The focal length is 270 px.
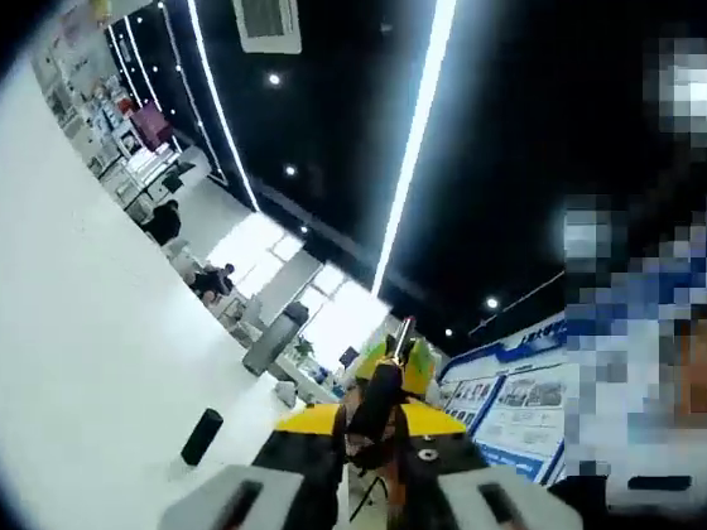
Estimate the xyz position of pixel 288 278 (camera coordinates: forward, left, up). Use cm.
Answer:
(501.0, 125.0, -24.7)

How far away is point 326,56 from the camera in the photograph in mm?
2012

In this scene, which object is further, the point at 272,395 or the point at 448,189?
the point at 448,189

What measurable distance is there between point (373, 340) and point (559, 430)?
368.5 cm

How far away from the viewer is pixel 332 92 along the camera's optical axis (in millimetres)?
2355

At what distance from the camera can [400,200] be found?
250.0 cm

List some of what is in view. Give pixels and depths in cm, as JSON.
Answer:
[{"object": "black cap", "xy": [375, 404], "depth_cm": 10.8}]

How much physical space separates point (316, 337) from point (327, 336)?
201 mm

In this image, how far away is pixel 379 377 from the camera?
122 mm

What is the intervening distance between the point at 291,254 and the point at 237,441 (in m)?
5.151

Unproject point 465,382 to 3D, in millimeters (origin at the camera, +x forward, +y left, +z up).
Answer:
(3020, -1453, -1540)

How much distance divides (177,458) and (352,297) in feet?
15.900

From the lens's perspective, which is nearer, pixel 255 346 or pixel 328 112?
pixel 255 346

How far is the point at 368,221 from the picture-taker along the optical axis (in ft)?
12.079

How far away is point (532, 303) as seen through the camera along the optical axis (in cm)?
252.2

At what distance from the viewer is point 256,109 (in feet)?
10.544

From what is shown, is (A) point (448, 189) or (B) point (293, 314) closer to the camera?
(B) point (293, 314)

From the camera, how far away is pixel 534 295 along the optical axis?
2.431 m
